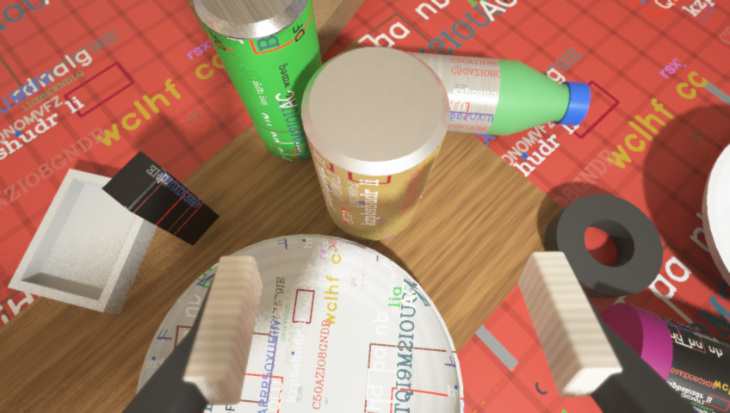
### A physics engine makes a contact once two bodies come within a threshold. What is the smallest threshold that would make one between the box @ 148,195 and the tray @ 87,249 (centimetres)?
~1.2 cm

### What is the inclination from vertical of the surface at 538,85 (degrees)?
~66°

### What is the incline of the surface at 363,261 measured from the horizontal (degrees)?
~40°

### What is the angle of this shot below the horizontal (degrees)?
~71°

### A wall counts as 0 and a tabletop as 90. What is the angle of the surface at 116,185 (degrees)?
~90°

